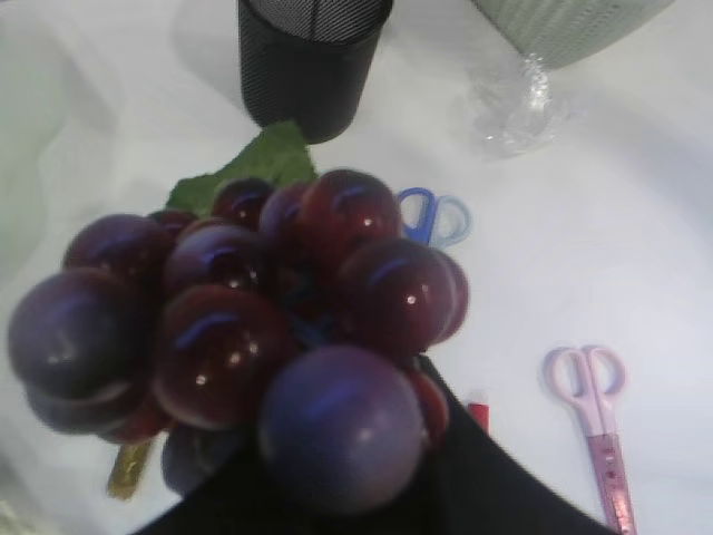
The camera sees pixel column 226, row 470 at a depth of 0.076 m.
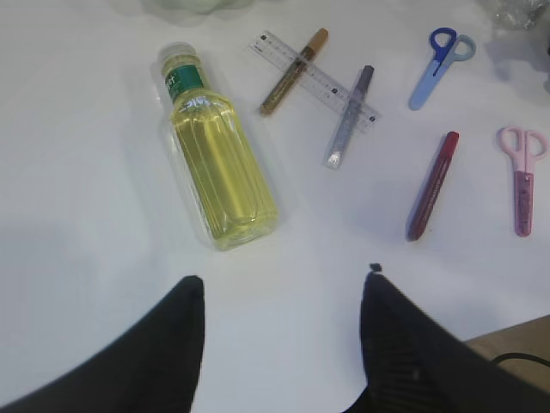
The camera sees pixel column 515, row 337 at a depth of 0.388 m.
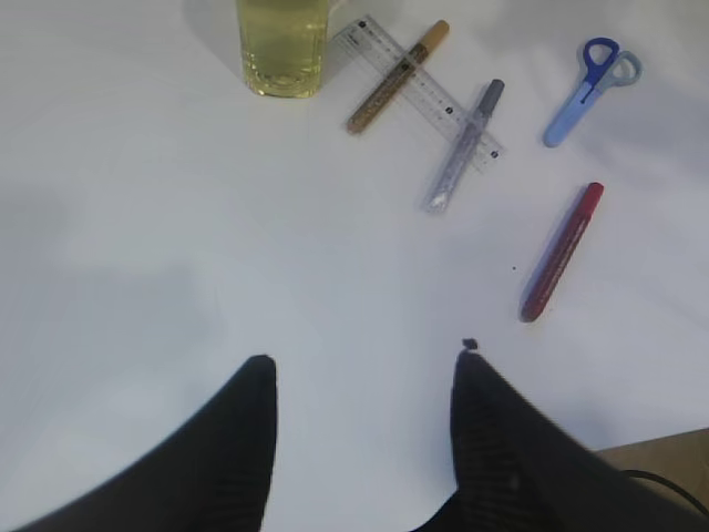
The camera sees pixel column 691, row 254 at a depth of 0.443 m.
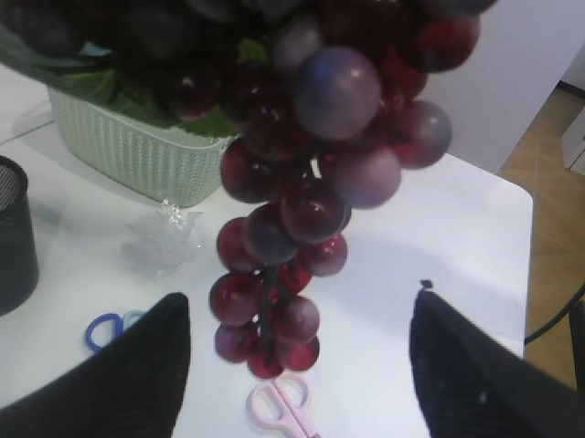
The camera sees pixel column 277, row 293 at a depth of 0.144 m.
